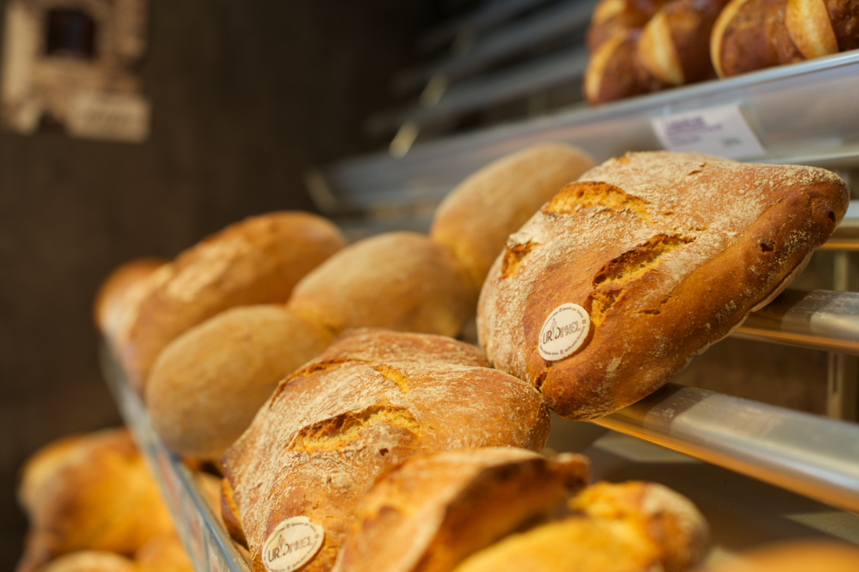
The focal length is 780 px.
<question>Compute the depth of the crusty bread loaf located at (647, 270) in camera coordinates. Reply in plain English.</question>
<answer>From the viewpoint of this photo, the crusty bread loaf located at (647, 270) is 42.0 cm away.</answer>
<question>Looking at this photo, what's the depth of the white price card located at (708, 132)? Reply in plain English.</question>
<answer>Looking through the camera, the white price card located at (708, 132) is about 59.9 cm away.</answer>
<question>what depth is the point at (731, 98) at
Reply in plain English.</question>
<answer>The camera sees the point at (731, 98) at a depth of 57.5 cm.</answer>
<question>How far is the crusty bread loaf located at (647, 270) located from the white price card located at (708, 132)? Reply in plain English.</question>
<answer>The 3D distance between the crusty bread loaf located at (647, 270) and the white price card located at (708, 132) comes to 23.1 cm.</answer>
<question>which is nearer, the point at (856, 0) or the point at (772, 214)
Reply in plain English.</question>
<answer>Between the point at (856, 0) and the point at (772, 214), the one more in the foreground is the point at (772, 214).</answer>
